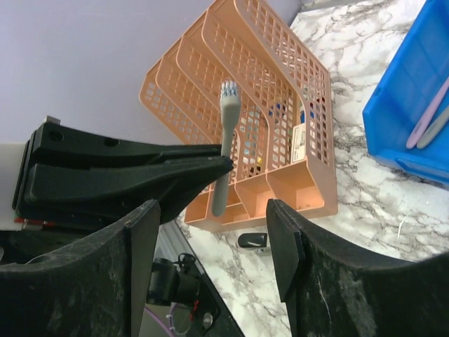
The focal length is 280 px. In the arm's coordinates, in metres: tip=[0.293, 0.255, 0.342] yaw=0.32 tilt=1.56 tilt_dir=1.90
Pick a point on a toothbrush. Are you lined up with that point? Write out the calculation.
Toothbrush: at (229, 101)
Going straight down, the gripper lands at: (418, 300)
Error right in the picture ≈ 0.035 m (measured in the arm's xy plane; from this camera angle, the point appears left of the landing spot)
Error up in the picture ≈ 0.036 m
Picture right, in the arm's axes = (cos(yaw), sin(yaw)) = (cos(0.32), sin(0.32)) = (0.949, 0.315)
Picture up, in the arm's axes = (-sin(yaw), cos(yaw)) = (-0.315, 0.949)
Move = error right × picture right + error up × picture up = 0.035 × (0.949, 0.315) + 0.036 × (-0.315, 0.949) = (0.022, 0.045) m
Target = tip + move = (0.293, 0.255) + (0.022, 0.045) = (0.315, 0.300) m
Distance to move = √(0.022² + 0.045²) = 0.050 m
Lined up (within 0.02 m)? 0.050 ≥ 0.02, so no
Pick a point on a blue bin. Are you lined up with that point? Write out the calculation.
Blue bin: at (417, 73)
Going straight down, the gripper lands at: (418, 300)
Error right in the picture ≈ 0.130 m
Error up in the picture ≈ 0.250 m
Picture right, in the arm's axes = (cos(yaw), sin(yaw)) = (cos(0.32), sin(0.32)) = (0.949, 0.315)
Picture up, in the arm's axes = (-sin(yaw), cos(yaw)) = (-0.315, 0.949)
Move = error right × picture right + error up × picture up = 0.130 × (0.949, 0.315) + 0.250 × (-0.315, 0.949) = (0.045, 0.278) m
Target = tip + move = (0.293, 0.255) + (0.045, 0.278) = (0.338, 0.533) m
Distance to move = √(0.045² + 0.278²) = 0.282 m
Lined up (within 0.02 m)? 0.282 ≥ 0.02, so no
